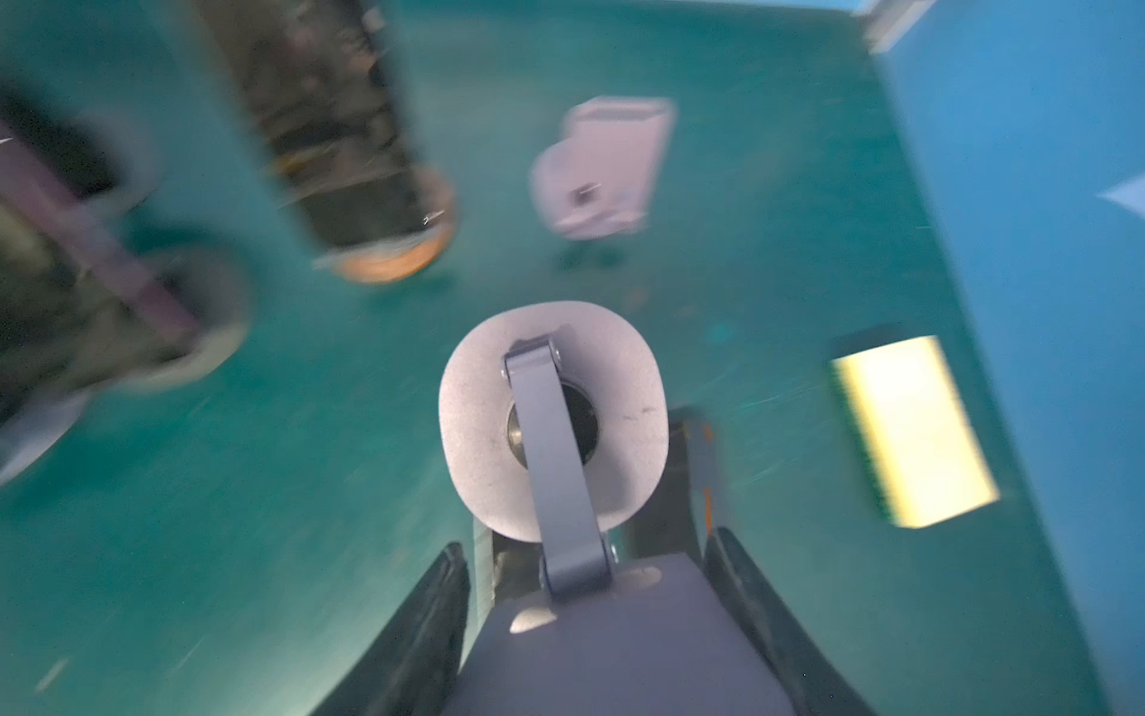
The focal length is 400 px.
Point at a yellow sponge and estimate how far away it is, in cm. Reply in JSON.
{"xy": [932, 473], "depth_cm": 28.0}
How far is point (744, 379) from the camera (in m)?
0.301
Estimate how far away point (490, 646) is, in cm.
7.6
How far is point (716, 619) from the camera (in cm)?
7.0
